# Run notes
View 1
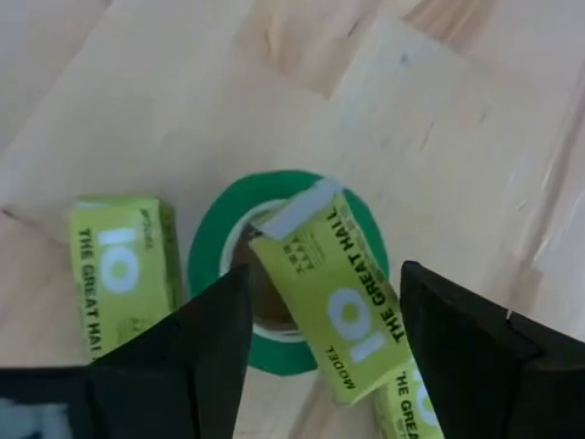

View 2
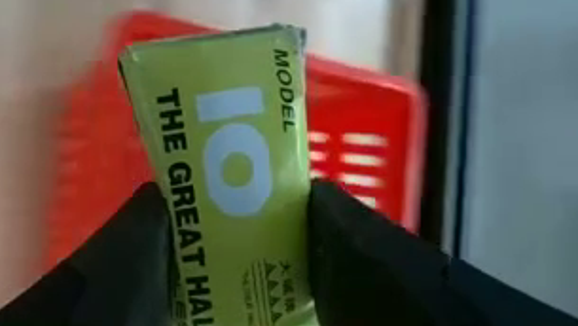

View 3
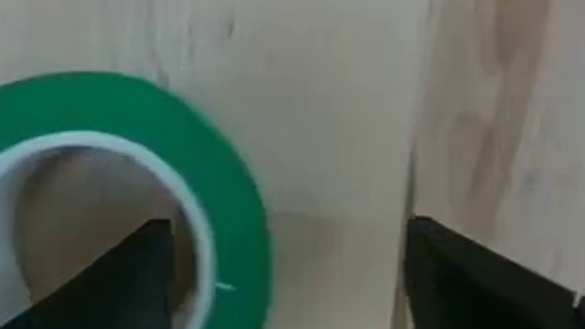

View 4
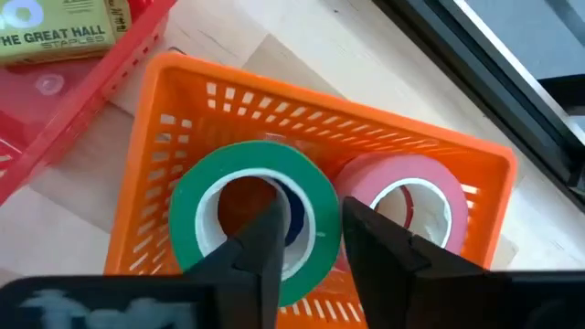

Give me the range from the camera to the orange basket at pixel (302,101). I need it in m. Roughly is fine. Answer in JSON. {"value_m": 0.11}
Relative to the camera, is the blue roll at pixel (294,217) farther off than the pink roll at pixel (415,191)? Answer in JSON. {"value": false}
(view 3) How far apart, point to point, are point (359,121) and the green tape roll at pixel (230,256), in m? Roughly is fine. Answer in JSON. {"value_m": 0.04}
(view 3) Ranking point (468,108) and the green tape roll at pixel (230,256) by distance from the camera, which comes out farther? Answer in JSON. {"value": "point (468,108)"}
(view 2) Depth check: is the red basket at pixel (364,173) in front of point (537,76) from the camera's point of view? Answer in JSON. {"value": true}
